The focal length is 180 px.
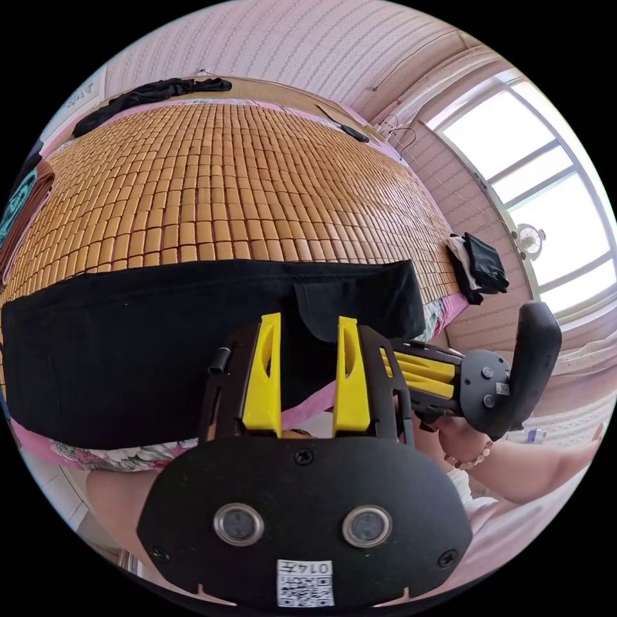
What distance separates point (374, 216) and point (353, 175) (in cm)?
20.4

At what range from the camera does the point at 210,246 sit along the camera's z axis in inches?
9.45

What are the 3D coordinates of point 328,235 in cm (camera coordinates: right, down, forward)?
(3.9, -16.7, 36.0)

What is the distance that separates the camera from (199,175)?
10.32 inches

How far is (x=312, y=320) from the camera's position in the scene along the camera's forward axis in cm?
26.7

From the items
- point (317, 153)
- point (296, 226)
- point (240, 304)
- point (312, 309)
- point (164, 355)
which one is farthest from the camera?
point (317, 153)

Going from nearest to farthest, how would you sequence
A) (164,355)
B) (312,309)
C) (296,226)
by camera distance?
(164,355), (312,309), (296,226)

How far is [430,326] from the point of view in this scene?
18.55 inches

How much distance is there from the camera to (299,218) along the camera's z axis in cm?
34.0

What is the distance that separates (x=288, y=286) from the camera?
26.8 cm

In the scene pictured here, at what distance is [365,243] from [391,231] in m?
0.172

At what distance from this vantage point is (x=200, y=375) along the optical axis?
0.605 ft

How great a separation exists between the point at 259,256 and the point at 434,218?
1.067 meters

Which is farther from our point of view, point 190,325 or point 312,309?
point 312,309

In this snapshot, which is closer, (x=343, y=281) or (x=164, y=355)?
(x=164, y=355)

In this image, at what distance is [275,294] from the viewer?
0.254 metres

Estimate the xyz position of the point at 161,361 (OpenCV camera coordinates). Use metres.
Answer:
(-0.174, 0.055, 0.165)

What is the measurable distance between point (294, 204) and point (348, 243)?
5.83 inches

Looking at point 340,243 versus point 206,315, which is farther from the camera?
point 340,243

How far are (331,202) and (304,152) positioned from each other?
245 millimetres

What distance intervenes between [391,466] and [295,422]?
0.263 m

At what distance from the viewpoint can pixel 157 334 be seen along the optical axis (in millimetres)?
171

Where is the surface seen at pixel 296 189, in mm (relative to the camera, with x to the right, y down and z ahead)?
(-32, -294, 368)
